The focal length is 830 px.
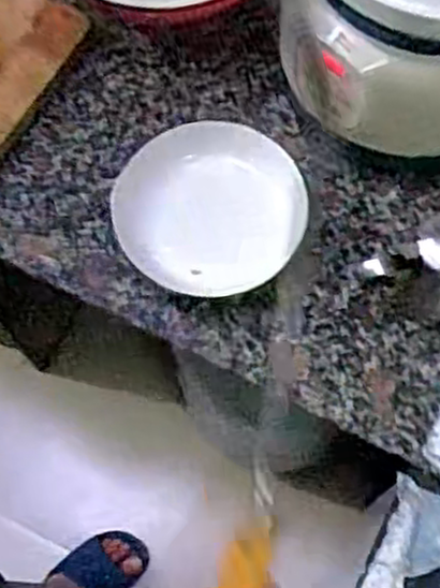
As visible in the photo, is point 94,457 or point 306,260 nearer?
point 306,260

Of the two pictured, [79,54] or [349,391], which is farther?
[79,54]

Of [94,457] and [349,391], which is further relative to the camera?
[94,457]

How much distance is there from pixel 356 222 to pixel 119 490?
81.3 cm

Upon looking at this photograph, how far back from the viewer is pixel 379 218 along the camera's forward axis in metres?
0.774

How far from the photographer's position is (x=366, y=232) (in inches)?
30.35

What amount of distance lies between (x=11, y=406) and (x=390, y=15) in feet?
3.360

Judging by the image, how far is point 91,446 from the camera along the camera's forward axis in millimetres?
1448

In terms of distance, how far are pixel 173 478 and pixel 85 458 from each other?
157 millimetres

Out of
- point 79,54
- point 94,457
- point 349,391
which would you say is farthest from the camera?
point 94,457

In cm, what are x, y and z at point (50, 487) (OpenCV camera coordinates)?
(-28.8, 33.2, 140.7)

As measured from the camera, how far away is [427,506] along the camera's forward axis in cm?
69.6

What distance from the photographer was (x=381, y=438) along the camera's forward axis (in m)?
0.707

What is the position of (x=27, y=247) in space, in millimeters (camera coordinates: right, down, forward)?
(-176, -41, 771)

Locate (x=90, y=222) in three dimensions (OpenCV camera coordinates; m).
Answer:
(-0.120, -0.065, 0.781)

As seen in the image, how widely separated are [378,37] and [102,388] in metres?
0.950

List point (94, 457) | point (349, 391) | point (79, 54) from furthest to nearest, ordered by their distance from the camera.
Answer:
point (94, 457)
point (79, 54)
point (349, 391)

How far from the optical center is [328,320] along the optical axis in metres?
0.743

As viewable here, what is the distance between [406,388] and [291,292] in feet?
0.434

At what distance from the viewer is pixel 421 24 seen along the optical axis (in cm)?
64.8

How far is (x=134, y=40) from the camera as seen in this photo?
837 millimetres

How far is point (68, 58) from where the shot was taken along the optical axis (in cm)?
82.5

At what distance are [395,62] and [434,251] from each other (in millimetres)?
155
